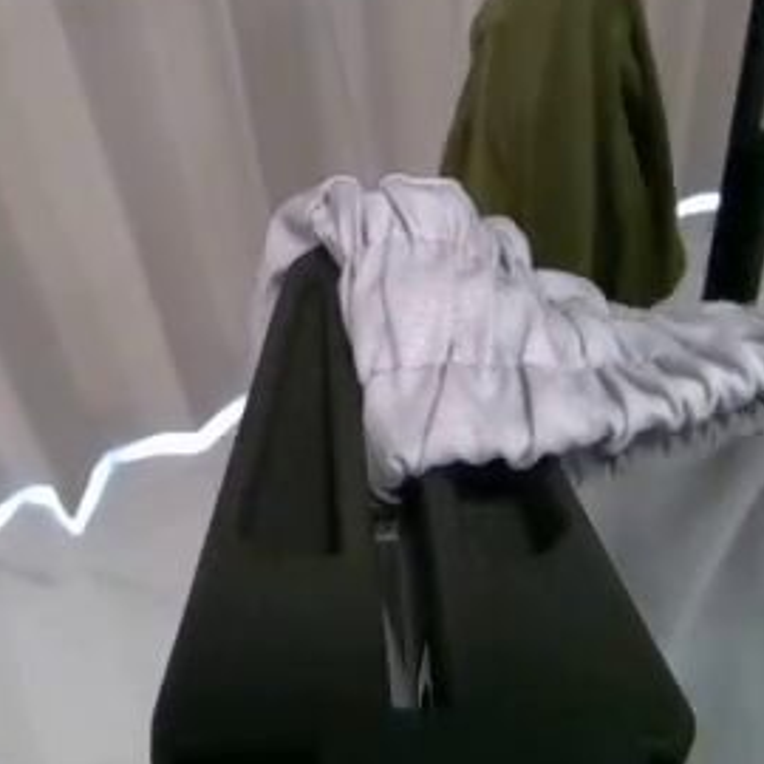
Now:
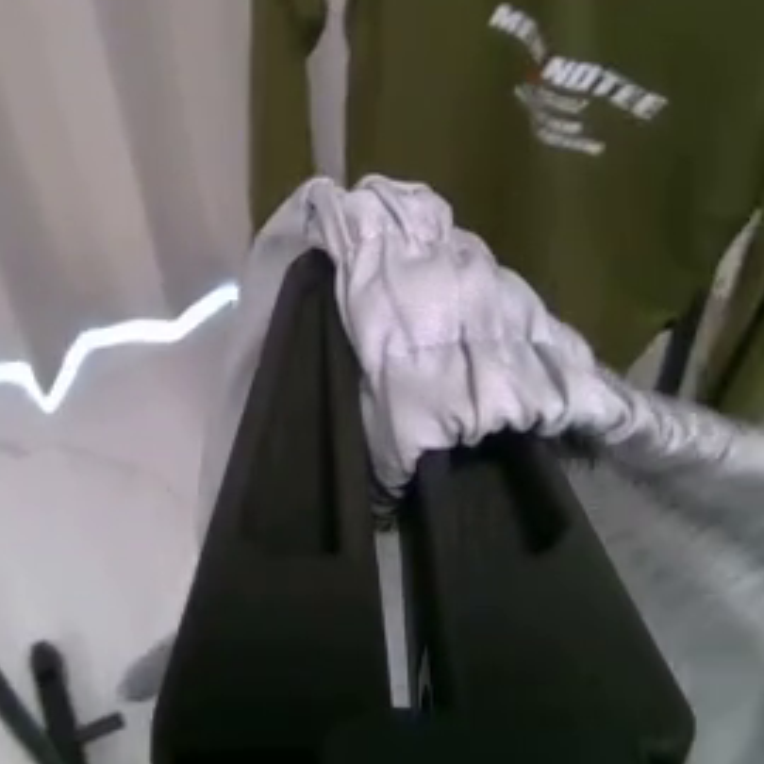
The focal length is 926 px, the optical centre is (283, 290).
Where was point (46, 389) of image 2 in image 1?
[72, 510]
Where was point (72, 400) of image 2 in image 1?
[99, 521]
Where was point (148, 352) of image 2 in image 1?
[173, 465]
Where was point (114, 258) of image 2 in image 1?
[133, 375]
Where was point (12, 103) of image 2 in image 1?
[22, 230]
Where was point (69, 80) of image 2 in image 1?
[76, 204]
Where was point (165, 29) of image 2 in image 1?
[168, 147]
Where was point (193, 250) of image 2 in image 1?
[212, 359]
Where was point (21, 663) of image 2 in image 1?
out of view
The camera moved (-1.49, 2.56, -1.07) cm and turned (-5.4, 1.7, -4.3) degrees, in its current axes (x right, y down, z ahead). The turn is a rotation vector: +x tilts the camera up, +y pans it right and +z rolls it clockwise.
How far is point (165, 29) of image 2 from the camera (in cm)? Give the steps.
In image 1: (168, 147)
Lens distortion: small
Corrected for the turn = (168, 147) rotated by (5.4, -1.7, 4.3) degrees = (152, 46)
Disparity in y = 46 − 29 = 17 px
Pixels from centre = 46 − 290 = -244 px
Depth = (focal length × move down − pixels from centre × move ahead) ÷ disparity = (926 × 2.56 − (-244) × (-1.07)) ÷ 17 = (2370.56 − 261.08) ÷ 17 = 2109.48 ÷ 17 = 124.1 cm
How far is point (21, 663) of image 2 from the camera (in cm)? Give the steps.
In image 1: out of view, so can't triangulate
Depth by eye ≈ 117.3 cm
